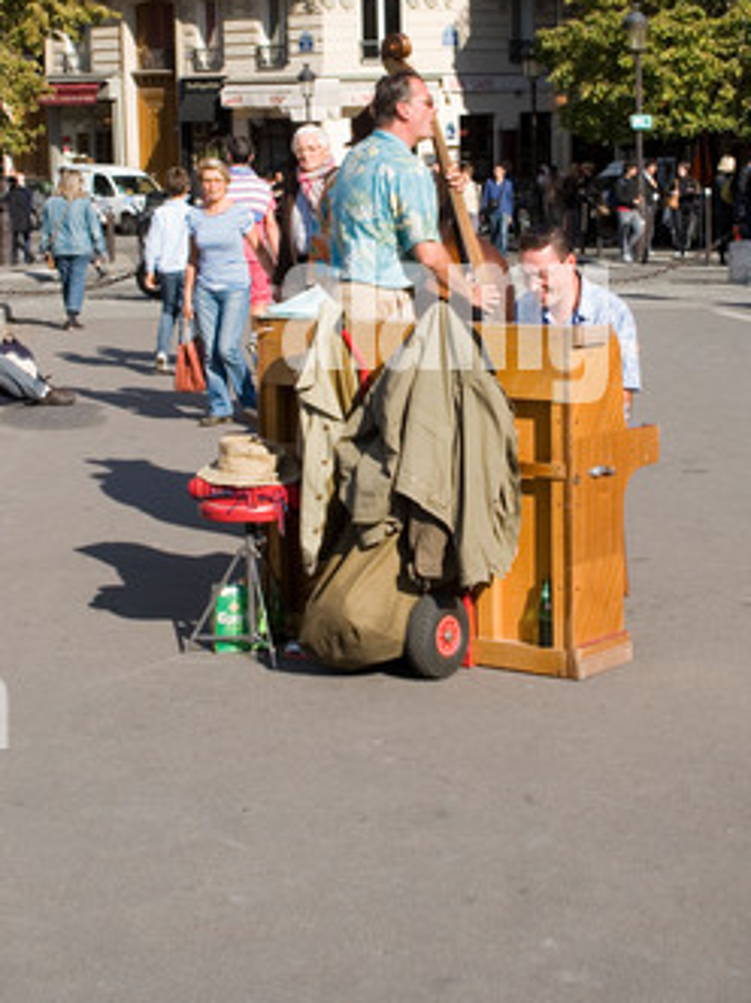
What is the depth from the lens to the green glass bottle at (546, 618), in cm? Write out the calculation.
Edge pixels: (545, 580), (545, 647)
Physical size across the line of sight: about 21.3 cm
Size in pixels = 647 - 580 = 67 px
Focal length: about 2090 px
Depth = focal length * physical size / size in pixels = 2090 * 21.3 / 67 = 664.4 cm
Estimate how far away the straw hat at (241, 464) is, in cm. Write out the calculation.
Edge pixels: (198, 472), (298, 472)
Physical size across the line of sight: about 33.4 cm
Size in pixels = 298 - 198 = 100 px
Depth = focal length * physical size / size in pixels = 2090 * 33.4 / 100 = 698.1 cm
